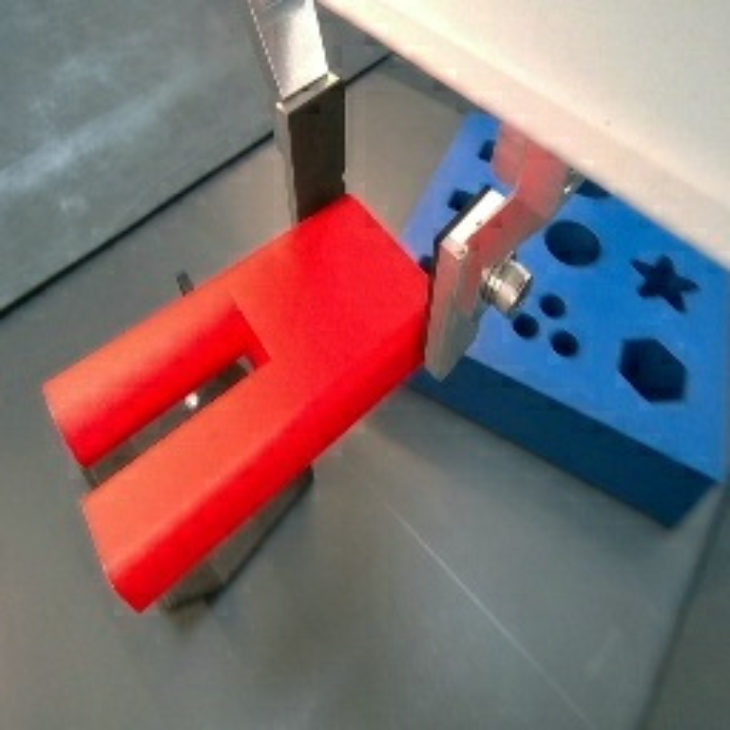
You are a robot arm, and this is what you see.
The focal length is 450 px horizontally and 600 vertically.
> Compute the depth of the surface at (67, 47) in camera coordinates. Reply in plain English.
Approximately 0.418 m.
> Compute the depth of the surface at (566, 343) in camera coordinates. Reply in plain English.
Approximately 0.305 m.
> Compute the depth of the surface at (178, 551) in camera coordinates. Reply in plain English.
Approximately 0.108 m.
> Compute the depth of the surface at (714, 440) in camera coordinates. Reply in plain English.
Approximately 0.259 m.
